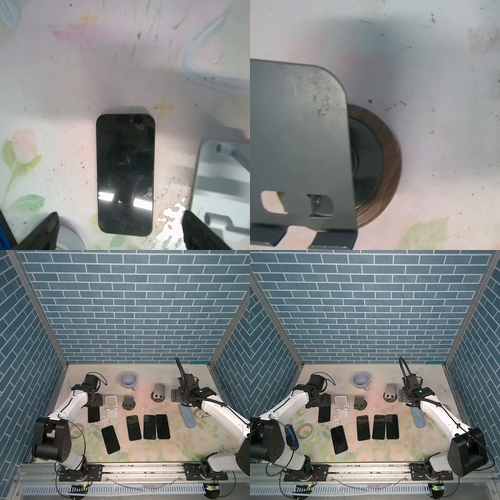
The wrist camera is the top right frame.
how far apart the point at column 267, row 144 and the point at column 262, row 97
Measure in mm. ~25 mm.
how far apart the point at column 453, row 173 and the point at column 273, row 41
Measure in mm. ~182 mm.
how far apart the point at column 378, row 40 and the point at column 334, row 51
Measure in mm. ~37 mm.
